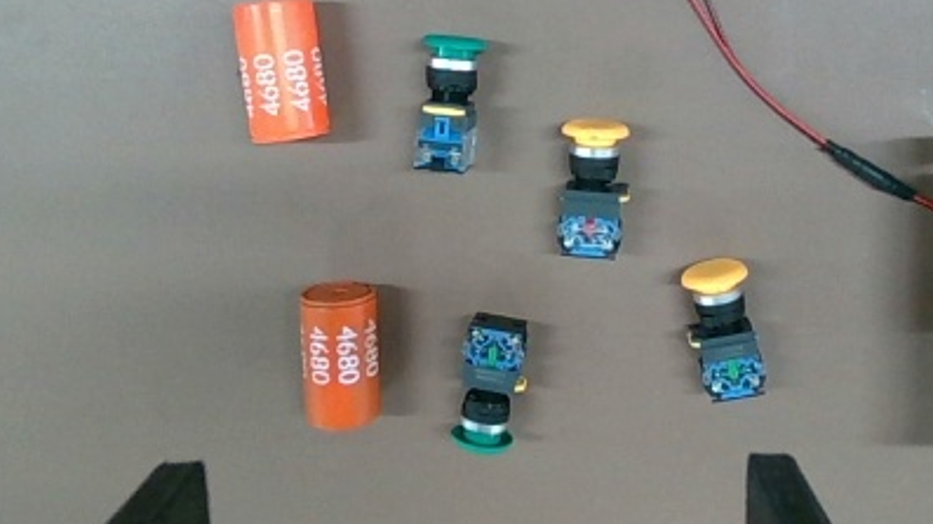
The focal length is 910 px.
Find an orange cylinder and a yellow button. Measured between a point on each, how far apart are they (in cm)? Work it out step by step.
Orange cylinder: at (337, 311), depth ~ 53.2 cm
Yellow button: at (717, 276), depth ~ 52.9 cm
Difference across the image ~ 22.3 cm
Depth difference = 53.2 - 52.9 = 0.3 cm
Distance = sqrt(difference across the image**2 + depth difference**2) = sqrt(22.3**2 + 0.3**2) = 22.3 cm
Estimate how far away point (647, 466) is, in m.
0.571
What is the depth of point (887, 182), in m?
0.532
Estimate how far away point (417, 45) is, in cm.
55.2
